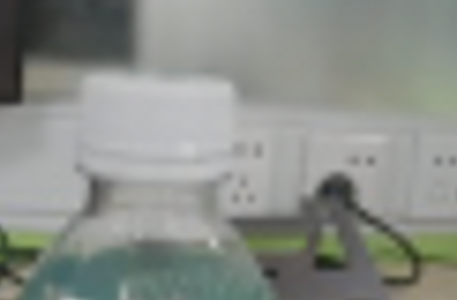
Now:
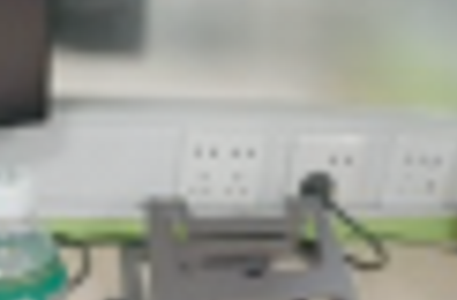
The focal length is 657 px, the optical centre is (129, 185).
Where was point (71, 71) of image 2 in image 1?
[53, 69]
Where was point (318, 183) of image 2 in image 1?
[337, 184]
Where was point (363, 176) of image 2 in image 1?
[387, 180]
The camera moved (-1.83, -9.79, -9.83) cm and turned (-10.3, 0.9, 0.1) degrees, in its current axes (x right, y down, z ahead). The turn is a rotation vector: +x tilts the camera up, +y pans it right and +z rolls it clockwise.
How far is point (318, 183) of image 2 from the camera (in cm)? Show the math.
In image 1: (337, 184)
Lens distortion: too large to triangulate
Estimated depth ≈ 66.4 cm
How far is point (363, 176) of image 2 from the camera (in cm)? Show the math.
In image 1: (387, 180)
Lens distortion: too large to triangulate
Estimated depth ≈ 68.3 cm
